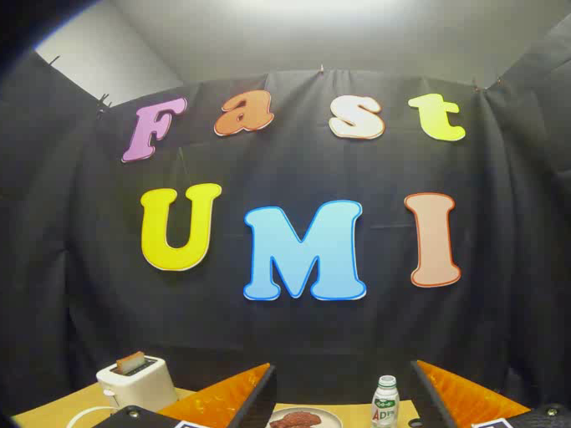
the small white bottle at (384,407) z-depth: 0.38 meters
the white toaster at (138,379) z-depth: 0.47 meters
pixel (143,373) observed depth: 0.50 meters
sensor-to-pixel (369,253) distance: 0.69 meters
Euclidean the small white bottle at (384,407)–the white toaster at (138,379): 0.57 meters
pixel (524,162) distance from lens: 0.61 meters
